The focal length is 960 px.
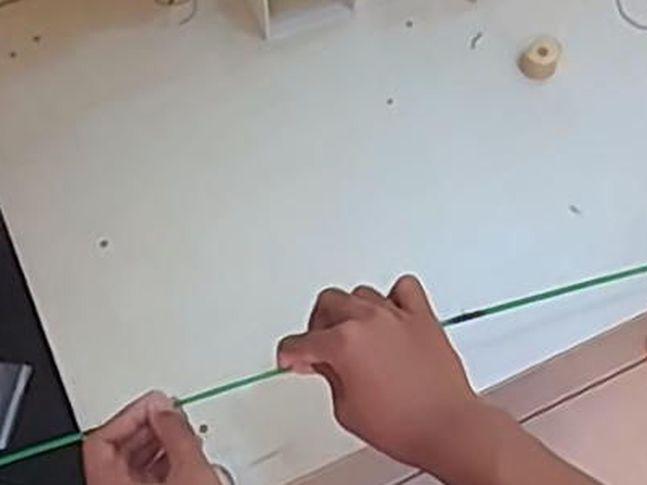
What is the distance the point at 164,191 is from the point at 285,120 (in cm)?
11.9

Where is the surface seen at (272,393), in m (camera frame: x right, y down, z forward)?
(-0.038, 0.113, 0.724)

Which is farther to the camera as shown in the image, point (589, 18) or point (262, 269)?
point (589, 18)

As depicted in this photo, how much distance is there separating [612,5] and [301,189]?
13.41 inches

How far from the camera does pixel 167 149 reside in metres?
0.802

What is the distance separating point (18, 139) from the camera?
79.8 cm

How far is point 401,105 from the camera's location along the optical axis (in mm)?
825

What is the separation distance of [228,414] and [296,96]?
277mm

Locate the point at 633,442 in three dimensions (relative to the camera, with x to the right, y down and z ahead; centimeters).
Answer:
(45.6, 29.3, 142.3)

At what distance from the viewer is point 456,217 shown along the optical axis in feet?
2.617

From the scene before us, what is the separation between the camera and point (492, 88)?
839 millimetres

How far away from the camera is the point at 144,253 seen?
30.35 inches

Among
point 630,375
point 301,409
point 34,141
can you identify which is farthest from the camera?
point 630,375

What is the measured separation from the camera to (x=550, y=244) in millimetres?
792

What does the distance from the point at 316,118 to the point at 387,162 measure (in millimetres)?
71

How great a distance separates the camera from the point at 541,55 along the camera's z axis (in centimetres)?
82.3

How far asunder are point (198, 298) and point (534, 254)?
276 mm

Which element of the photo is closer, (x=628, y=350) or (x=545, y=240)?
(x=545, y=240)

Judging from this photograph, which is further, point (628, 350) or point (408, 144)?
point (628, 350)

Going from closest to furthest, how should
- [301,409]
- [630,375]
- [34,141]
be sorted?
1. [301,409]
2. [34,141]
3. [630,375]

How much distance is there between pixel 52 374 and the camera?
28.04 inches

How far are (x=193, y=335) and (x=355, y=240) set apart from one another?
0.504 feet

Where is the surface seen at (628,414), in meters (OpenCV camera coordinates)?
(0.453, 0.254, 1.432)
